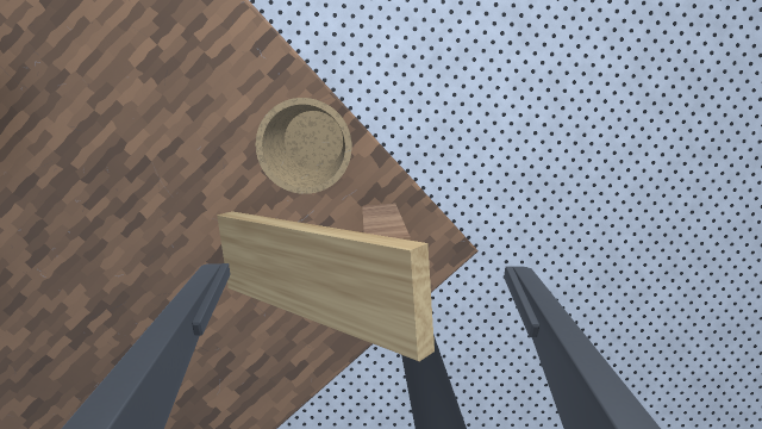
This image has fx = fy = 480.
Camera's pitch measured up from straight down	12 deg
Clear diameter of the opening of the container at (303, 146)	6.1 centimeters
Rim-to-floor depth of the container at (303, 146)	8.5 centimeters
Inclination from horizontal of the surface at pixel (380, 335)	46 deg
